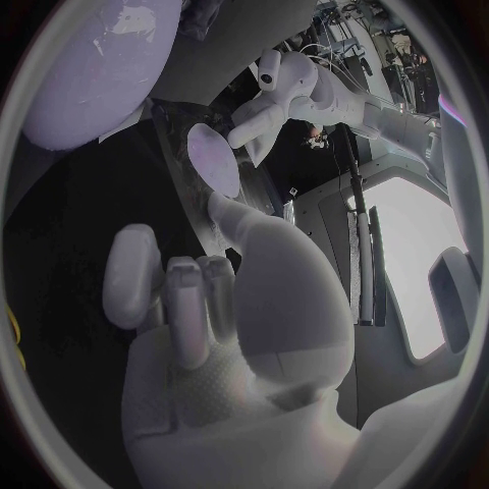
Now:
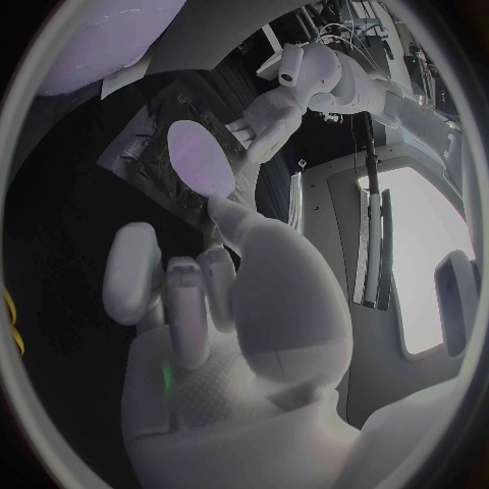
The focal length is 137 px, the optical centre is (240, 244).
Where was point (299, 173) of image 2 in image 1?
[290, 201]
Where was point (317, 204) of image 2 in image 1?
[310, 229]
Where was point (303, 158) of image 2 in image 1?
[293, 186]
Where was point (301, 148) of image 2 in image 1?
[290, 174]
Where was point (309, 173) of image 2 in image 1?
[300, 200]
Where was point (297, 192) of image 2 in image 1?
[291, 219]
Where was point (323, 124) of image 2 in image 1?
[310, 151]
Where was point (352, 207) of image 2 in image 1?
[344, 227]
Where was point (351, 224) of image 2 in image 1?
[345, 244]
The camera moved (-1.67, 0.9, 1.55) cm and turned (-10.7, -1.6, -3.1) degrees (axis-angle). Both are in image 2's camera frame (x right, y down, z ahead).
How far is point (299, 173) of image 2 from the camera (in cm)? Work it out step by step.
In image 1: (290, 201)
Lens distortion: too large to triangulate
Depth ≈ 271.0 cm
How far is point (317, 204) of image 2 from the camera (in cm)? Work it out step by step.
In image 1: (310, 229)
Lens distortion: too large to triangulate
Depth ≈ 195.2 cm
